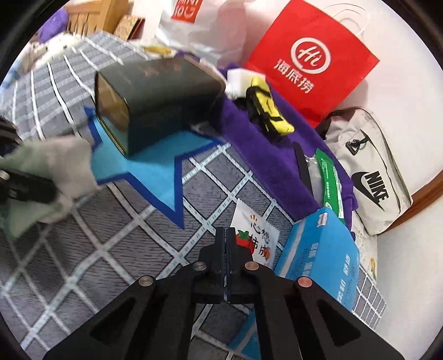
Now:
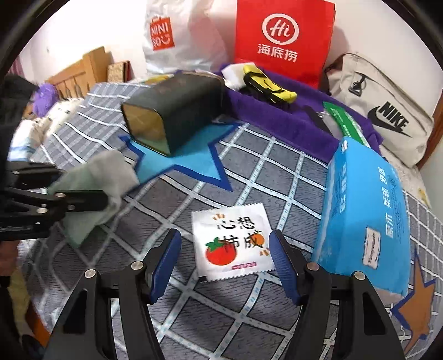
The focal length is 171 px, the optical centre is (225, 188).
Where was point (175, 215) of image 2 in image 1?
[113, 242]
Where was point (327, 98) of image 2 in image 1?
[320, 143]
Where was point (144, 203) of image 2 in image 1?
[84, 214]
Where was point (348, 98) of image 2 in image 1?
[341, 151]
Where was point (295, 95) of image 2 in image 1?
[292, 130]
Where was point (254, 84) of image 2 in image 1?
[254, 101]
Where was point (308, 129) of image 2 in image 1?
[292, 181]
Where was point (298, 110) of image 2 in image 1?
[287, 145]
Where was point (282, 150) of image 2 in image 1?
[254, 191]
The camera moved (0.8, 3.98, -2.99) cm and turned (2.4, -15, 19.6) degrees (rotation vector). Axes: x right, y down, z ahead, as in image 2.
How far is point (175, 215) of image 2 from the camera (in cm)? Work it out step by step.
Same point in image 1: (113, 242)
Lens distortion: too large to triangulate
Depth ~ 14.2 cm
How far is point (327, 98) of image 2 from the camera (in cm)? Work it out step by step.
Same point in image 1: (320, 143)
Lens distortion: too large to triangulate
Depth ~ 28.8 cm
